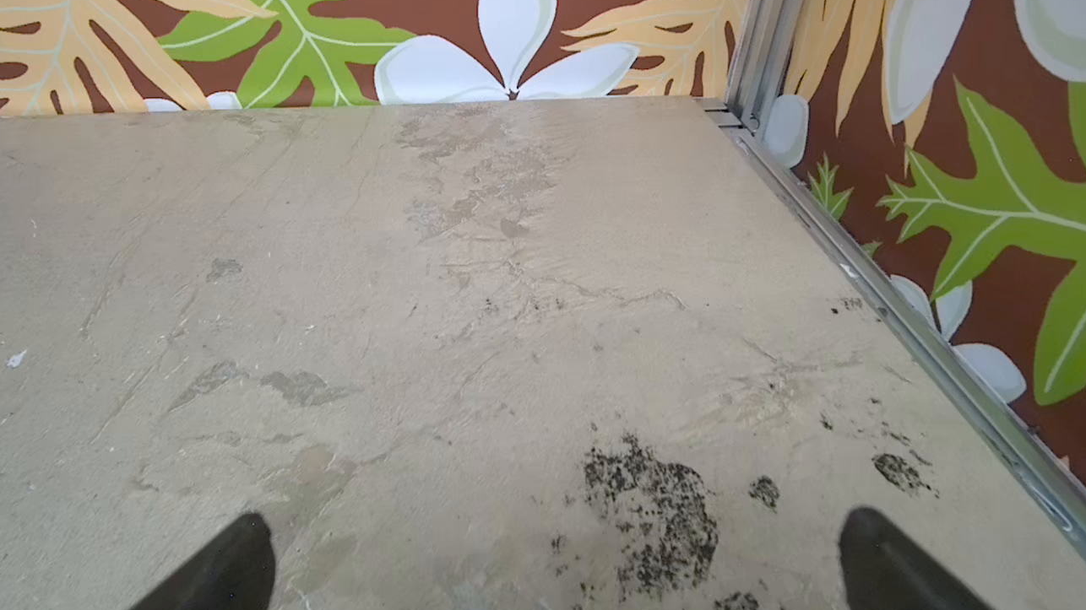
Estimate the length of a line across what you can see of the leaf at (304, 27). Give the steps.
Physical size ≈ 16.0 cm
Endpoints: (165, 34), (381, 24)
Size in the image = √((381 - 165)² + (34 - 24)²) = 216 px
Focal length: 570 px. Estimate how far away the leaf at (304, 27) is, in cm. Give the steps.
Depth = focal length × physical size / size in the image = 570 × 16.0 / 216 = 42.2 cm
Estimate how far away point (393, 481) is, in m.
0.216
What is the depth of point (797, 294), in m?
0.311
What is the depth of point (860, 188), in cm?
42.8
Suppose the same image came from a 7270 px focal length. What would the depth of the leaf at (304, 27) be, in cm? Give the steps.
Depth = focal length × physical size / size in the image = 7270 × 16.0 / 216 = 538.5 cm
